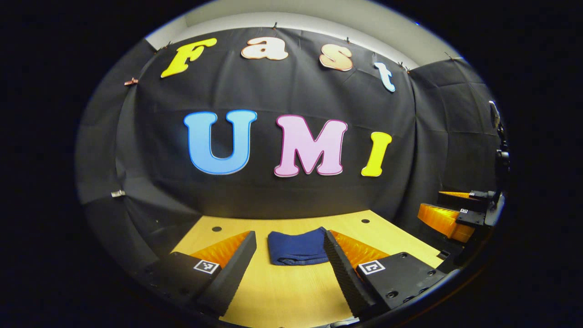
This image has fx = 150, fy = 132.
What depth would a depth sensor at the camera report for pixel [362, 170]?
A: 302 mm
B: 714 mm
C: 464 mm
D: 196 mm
B

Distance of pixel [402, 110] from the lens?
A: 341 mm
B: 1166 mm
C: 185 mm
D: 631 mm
D

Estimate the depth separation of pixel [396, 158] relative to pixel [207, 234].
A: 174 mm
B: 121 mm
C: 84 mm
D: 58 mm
A

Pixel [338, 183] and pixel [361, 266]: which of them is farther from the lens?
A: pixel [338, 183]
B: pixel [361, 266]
A

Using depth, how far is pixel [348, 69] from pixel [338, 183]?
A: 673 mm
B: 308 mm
A

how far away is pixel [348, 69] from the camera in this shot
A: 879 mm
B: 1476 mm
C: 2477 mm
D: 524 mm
D

